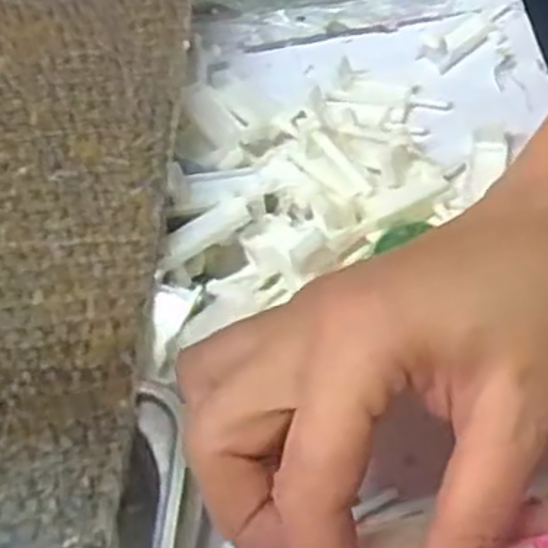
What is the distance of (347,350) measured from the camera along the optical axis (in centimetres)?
22.0

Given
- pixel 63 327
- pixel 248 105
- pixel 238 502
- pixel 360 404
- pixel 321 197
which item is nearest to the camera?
pixel 360 404

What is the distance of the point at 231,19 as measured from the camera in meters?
0.462

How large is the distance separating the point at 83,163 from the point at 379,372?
0.190 m

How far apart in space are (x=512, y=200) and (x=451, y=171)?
13.2cm

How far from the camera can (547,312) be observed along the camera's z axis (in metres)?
0.225

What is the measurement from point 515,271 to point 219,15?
0.291 m

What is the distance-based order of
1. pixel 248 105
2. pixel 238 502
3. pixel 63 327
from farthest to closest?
1. pixel 248 105
2. pixel 63 327
3. pixel 238 502

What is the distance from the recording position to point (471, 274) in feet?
0.746

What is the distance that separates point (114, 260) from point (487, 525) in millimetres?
173

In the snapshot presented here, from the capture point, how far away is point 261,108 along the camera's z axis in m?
0.414

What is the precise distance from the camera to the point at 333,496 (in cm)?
22.1

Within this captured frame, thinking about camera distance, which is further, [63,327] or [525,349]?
[63,327]

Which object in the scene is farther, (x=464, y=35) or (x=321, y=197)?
(x=464, y=35)

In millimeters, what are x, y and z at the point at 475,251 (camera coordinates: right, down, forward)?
(55, -6, 233)

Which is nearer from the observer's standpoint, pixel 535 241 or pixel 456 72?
pixel 535 241

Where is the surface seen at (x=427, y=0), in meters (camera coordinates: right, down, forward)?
(0.081, -0.146, 0.446)

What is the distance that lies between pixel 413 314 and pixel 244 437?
0.187ft

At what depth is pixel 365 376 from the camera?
0.219 meters

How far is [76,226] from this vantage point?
0.348m

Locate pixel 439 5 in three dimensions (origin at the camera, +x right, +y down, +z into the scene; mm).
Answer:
(87, -143, 445)

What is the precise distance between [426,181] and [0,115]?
7.20 inches

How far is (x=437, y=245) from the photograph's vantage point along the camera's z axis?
239mm
